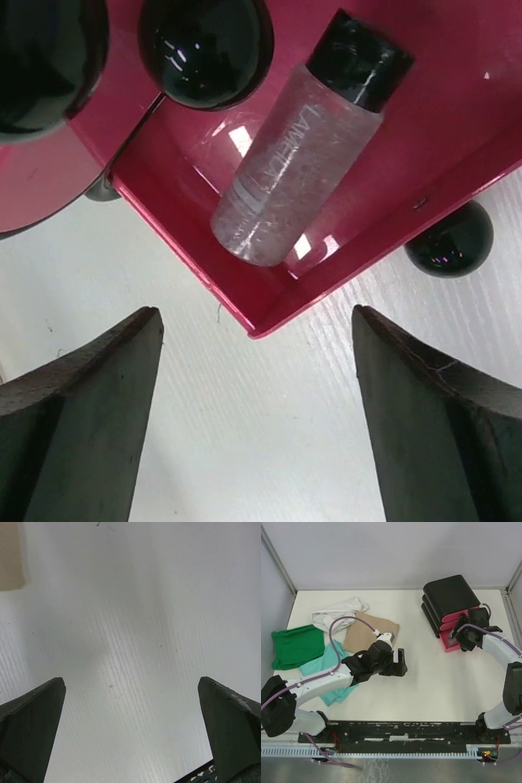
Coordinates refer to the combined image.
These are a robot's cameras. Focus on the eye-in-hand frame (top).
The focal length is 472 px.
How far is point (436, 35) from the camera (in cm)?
16.8
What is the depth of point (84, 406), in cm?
8.5
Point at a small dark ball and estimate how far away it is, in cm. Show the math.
Location: (450, 240)
Opposite edges: (421, 270), (490, 223)
Apparent size = √((490 - 421)² + (270 - 223)²) = 83 px
True size ≈ 2.9 cm
Depth = focal length × true size / apparent size = 472 × 2.9 / 83 = 16.5 cm
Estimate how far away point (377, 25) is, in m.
0.17
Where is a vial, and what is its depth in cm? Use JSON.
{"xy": [294, 147], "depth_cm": 13.8}
